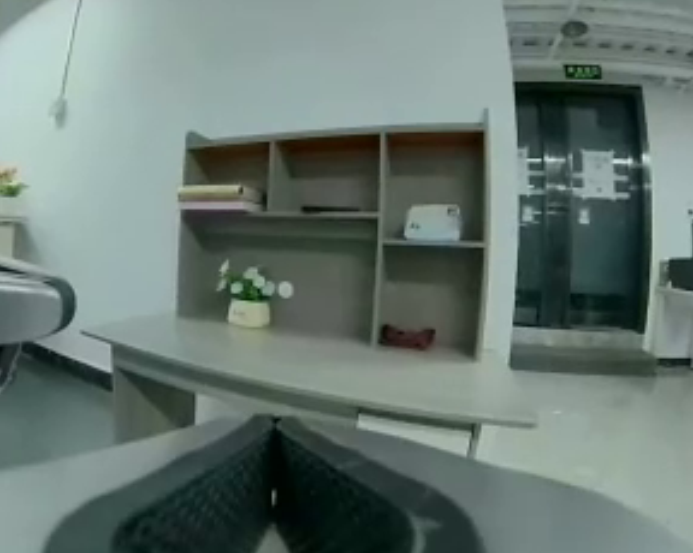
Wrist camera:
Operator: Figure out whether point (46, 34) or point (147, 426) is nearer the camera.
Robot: Point (147, 426)
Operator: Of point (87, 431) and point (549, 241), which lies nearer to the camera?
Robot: Point (87, 431)
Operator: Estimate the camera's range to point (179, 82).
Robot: 120.6 centimeters
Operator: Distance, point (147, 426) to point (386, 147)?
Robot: 107.8 centimeters
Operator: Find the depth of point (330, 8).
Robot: 104.9 centimeters
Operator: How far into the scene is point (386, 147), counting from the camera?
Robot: 93.7 centimeters
